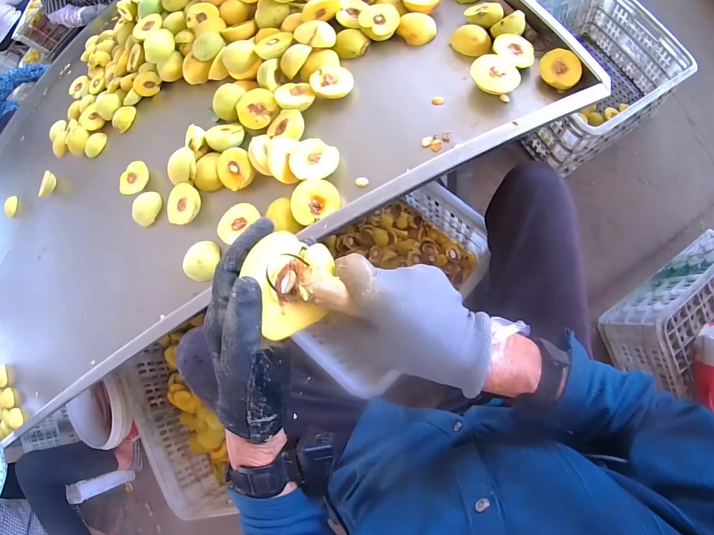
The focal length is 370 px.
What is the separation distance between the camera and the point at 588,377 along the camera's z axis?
0.239 metres

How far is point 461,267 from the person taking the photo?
2.488 feet

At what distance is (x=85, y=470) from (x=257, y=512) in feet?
2.943

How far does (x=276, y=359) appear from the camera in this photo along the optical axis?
11.01 inches

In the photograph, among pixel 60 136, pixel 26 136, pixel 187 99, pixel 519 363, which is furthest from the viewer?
pixel 26 136

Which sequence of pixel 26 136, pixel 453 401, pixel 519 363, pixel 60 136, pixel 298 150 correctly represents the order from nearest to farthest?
pixel 519 363
pixel 453 401
pixel 298 150
pixel 60 136
pixel 26 136

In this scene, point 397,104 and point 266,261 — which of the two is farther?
point 397,104

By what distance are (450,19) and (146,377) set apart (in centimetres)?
101.6

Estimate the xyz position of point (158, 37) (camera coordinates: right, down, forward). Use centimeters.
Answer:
(-38.9, -47.4, 55.2)

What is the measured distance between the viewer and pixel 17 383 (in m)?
0.656

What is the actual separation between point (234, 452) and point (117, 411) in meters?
0.707

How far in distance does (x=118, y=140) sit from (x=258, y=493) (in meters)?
0.757

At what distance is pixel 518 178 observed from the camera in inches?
17.06

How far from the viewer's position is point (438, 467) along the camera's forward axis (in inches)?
11.40

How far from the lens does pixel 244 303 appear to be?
227 mm

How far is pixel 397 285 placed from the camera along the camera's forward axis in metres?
0.248

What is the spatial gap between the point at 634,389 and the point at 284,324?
0.294 m

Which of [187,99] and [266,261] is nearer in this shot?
[266,261]

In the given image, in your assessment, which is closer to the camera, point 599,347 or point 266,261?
point 266,261

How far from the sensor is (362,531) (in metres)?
0.252

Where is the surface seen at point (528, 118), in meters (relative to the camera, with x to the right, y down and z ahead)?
(0.218, -0.195, 0.408)

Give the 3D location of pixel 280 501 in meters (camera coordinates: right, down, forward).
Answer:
(-0.068, 0.209, 0.277)

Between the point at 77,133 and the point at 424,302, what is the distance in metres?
0.845
